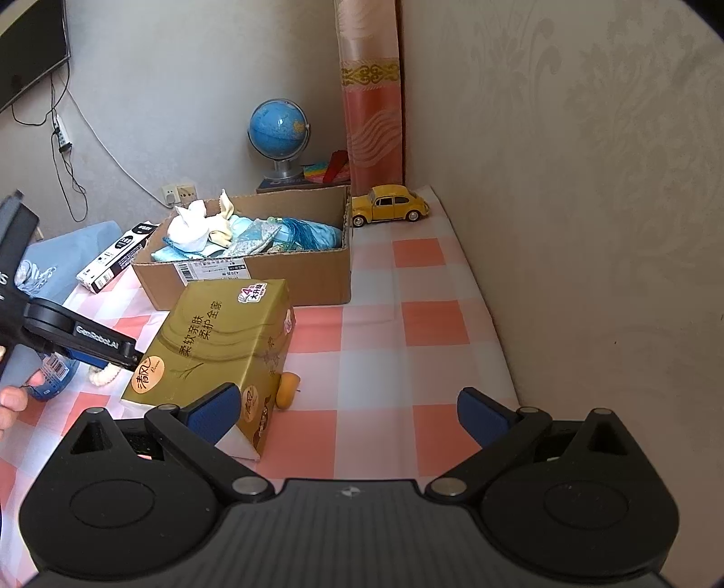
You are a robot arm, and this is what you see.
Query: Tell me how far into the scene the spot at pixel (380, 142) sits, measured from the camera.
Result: 792 millimeters
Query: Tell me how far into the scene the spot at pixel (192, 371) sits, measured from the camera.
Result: 203 millimeters
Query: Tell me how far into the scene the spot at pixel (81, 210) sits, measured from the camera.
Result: 1266 millimeters
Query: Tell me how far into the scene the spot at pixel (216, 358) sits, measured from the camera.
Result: 210 millimeters
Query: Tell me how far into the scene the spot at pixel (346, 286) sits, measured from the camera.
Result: 314 millimeters
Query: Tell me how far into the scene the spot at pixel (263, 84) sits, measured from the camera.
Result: 1001 millimeters
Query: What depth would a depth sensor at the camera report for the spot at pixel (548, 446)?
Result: 76 millimeters
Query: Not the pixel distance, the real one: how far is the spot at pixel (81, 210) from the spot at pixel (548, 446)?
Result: 1962 millimeters
